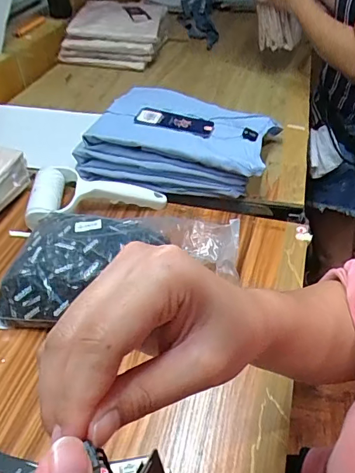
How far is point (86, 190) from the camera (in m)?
0.60
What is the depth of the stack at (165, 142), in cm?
69.4
